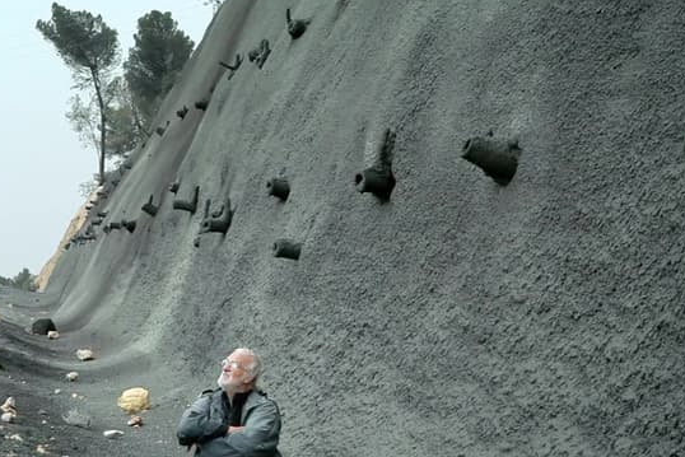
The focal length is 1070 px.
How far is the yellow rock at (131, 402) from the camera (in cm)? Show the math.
Endpoints: (117, 401), (150, 401)
True size ≈ 27.7 cm
Size in the image = 150 - 117 = 33 px
Depth = focal length × true size / size in the image = 1070 × 27.7 / 33 = 898.2 cm
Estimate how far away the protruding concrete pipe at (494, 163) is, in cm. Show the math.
Endpoints: (460, 154), (521, 154)
True size ≈ 28.6 cm
Size in the image = 521 - 460 = 61 px
Depth = focal length × true size / size in the image = 1070 × 28.6 / 61 = 501.7 cm
